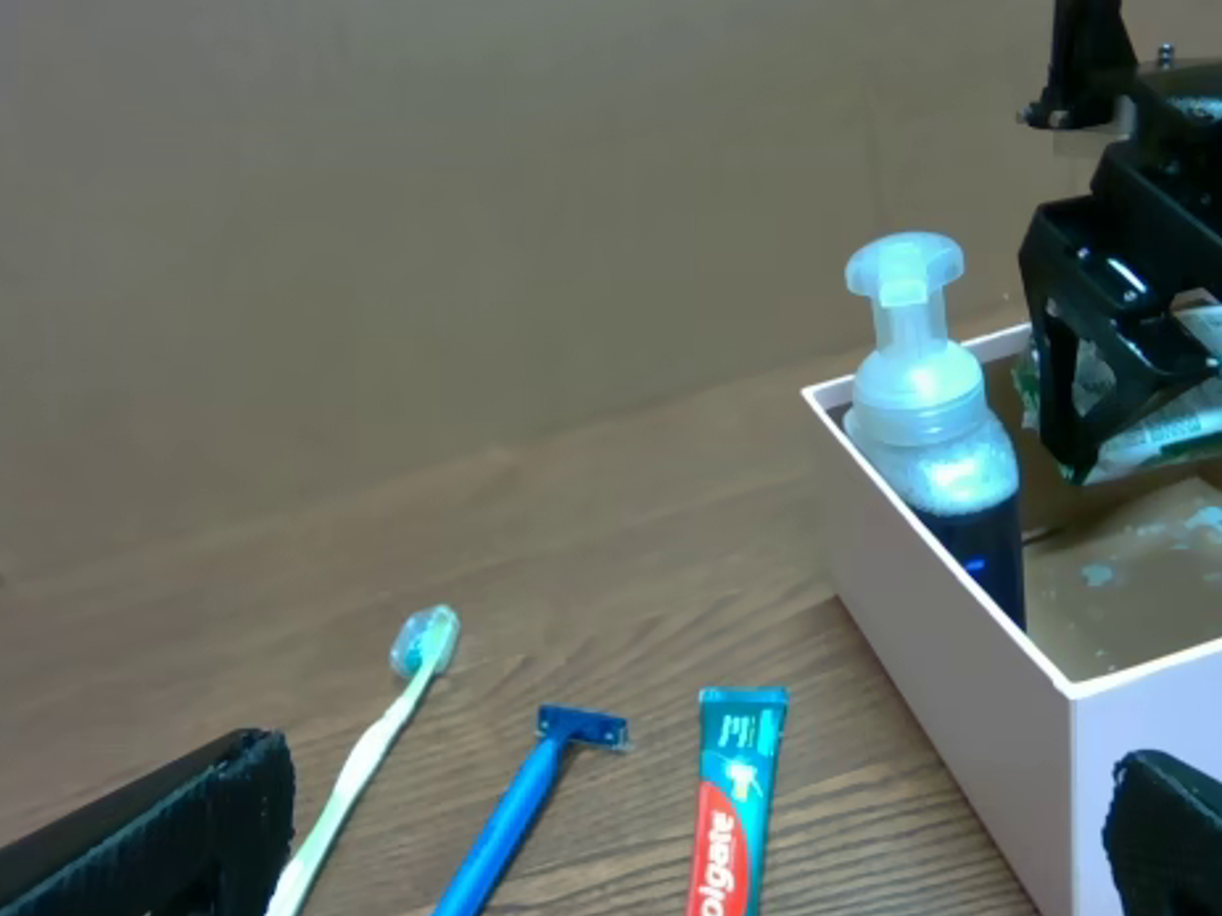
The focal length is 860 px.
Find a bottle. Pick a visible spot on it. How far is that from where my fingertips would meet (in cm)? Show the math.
Where the fingertips would meet: pixel (689, 782), depth ≈ 9.5 cm
Bottle: pixel (925, 431), depth ≈ 27.0 cm
Forward = object depth - fingertip depth = 27.0 - 9.5 = 17.5 cm
Right of the fingertips ≈ 7.2 cm
Down from the fingertips ≈ -4.9 cm
Straight-line distance = √(forward² + right² + down²) = √(17.5² + 7.2² + (-4.9)²) = 19.5 cm
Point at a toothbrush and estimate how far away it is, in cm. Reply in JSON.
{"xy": [420, 650], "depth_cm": 40.9}
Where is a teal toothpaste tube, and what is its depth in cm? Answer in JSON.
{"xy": [742, 714], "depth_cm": 33.0}
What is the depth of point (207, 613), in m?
0.51
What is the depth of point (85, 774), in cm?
40.1
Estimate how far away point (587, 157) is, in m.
0.53
